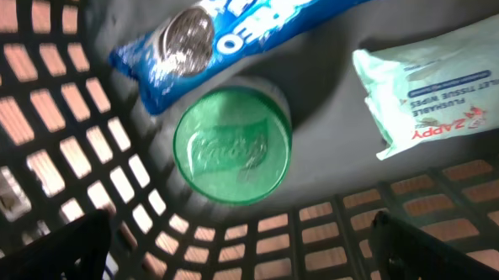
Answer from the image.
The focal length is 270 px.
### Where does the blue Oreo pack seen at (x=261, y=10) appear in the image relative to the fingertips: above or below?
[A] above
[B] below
[A]

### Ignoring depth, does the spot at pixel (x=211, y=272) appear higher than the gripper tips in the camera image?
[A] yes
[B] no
[B]

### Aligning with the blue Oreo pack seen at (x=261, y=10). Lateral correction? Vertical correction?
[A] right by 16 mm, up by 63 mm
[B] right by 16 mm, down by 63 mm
[A]

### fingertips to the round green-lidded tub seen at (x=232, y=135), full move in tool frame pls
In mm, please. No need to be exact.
Left by 2 mm, up by 5 mm, forward by 59 mm.

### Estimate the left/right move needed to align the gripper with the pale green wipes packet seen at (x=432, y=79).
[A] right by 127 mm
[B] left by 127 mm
[A]

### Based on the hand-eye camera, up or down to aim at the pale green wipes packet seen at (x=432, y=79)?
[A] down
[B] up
[B]

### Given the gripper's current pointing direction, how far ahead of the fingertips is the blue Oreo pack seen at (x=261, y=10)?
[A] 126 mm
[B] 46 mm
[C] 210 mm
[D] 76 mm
[A]

